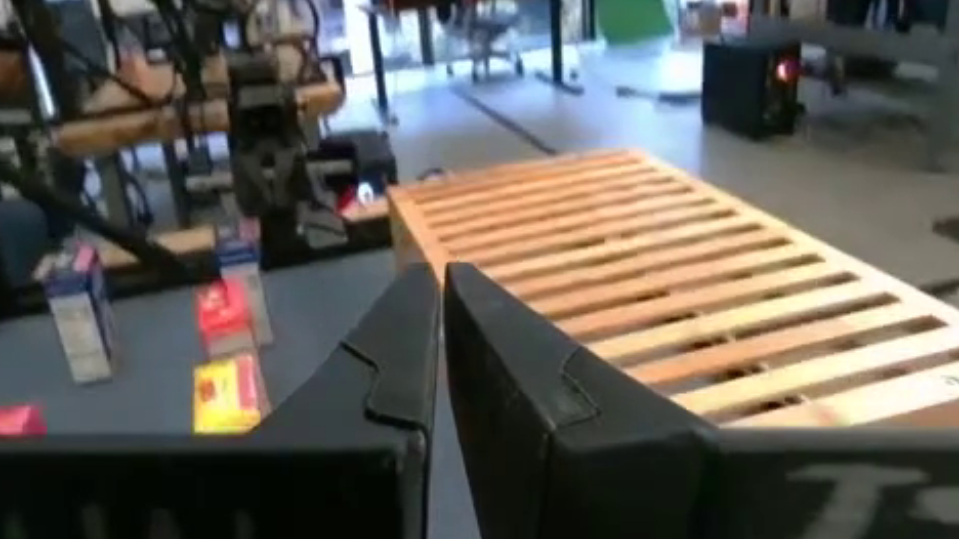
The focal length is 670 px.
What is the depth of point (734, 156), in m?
3.237
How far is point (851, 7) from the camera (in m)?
3.371
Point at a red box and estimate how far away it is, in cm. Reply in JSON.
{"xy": [220, 300], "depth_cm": 55.7}
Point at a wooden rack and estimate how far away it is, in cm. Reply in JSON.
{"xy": [740, 314], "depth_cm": 38.9}
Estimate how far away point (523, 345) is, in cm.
7.5
